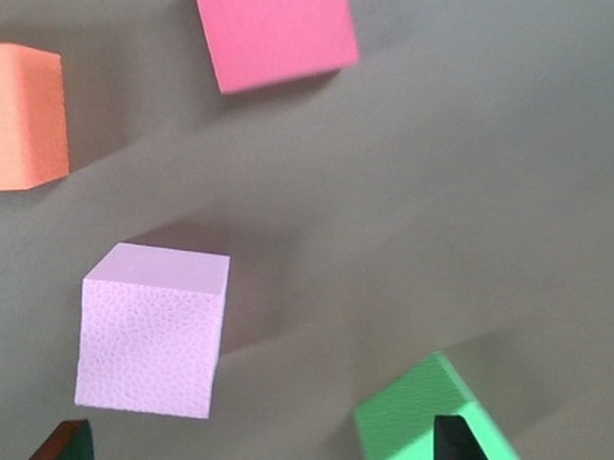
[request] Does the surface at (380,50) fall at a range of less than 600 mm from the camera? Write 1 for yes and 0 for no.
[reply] 1
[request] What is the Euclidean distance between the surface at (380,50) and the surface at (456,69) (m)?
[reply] Approx. 0.041 m.
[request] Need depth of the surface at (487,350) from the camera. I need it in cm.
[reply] Approx. 33.4 cm.
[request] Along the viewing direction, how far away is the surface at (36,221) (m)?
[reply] Approx. 0.302 m.
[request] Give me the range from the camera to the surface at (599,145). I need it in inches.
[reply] Approx. 12.3 in.
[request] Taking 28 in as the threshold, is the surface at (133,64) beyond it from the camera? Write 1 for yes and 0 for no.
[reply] 0
